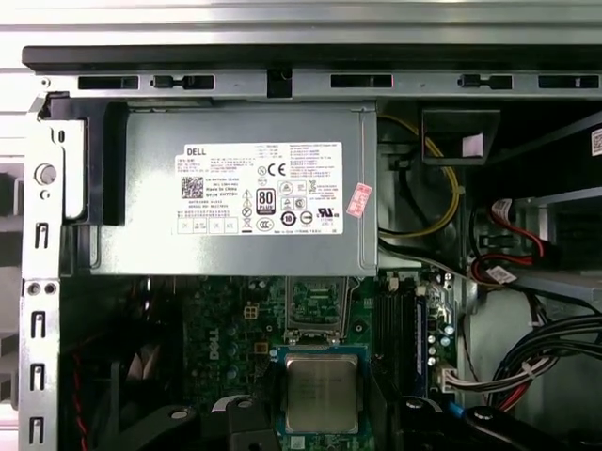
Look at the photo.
foreground pick, pixel x=134, y=390 vs pixel x=265, y=347: Pixel x=134, y=390.
pixel x=291, y=330 behind pixel x=122, y=80 (depth): 14 cm.
pixel x=435, y=261 to pixel x=374, y=223 depth separation: 13 cm.
pixel x=134, y=390 / pixel x=291, y=330 distance: 13 cm.
measured depth of pixel x=144, y=251: 17 cm.
